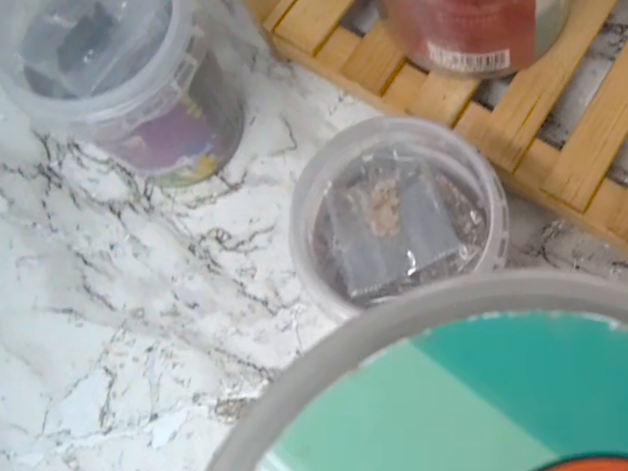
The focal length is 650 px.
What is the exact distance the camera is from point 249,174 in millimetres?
305

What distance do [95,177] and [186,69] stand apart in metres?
0.086

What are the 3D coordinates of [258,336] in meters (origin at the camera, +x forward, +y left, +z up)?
(0.277, 0.020, -0.039)

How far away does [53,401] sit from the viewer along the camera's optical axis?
0.951 ft

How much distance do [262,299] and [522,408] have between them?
0.220m

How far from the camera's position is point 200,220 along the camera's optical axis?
0.992ft

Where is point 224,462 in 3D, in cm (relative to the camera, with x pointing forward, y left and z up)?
(7.5, 0.9, -2.3)

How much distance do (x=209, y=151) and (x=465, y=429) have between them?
0.239 m

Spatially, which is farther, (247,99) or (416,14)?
(247,99)

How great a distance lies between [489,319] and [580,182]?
0.633ft

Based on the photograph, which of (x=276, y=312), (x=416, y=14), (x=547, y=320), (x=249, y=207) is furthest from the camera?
(x=249, y=207)

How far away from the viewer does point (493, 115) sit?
261mm

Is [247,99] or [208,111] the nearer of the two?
[208,111]

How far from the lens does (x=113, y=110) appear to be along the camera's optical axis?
0.252m

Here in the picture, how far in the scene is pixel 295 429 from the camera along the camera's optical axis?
73mm

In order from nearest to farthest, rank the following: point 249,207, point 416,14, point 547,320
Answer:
point 547,320 → point 416,14 → point 249,207

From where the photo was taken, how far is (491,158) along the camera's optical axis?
9.98 inches

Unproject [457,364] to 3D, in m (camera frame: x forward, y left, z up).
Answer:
(0.069, -0.016, -0.013)

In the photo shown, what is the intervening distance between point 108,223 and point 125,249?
0.014 metres

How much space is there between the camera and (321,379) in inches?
2.90

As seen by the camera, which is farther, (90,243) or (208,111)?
(90,243)

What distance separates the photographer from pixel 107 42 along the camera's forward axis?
264 millimetres

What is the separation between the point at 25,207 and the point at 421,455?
0.943 feet
